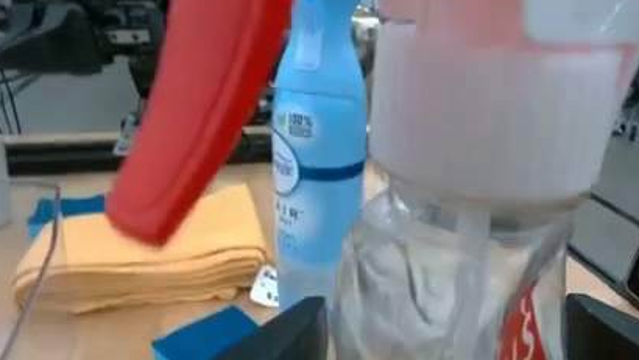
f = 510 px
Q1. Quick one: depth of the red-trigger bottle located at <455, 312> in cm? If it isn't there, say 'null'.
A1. 8.1 cm

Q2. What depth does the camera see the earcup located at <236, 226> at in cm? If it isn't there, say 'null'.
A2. null

